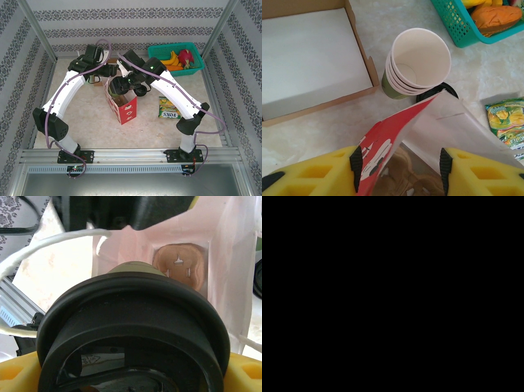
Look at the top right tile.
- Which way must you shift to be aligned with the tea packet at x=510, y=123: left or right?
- Right
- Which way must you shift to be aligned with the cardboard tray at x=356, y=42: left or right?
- Left
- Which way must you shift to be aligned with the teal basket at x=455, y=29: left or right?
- Right
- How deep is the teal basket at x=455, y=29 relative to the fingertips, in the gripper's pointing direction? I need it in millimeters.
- Approx. 369 mm
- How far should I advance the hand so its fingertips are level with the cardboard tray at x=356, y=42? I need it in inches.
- Approx. 12.3 in
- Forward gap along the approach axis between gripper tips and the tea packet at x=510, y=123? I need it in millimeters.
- Approx. 266 mm
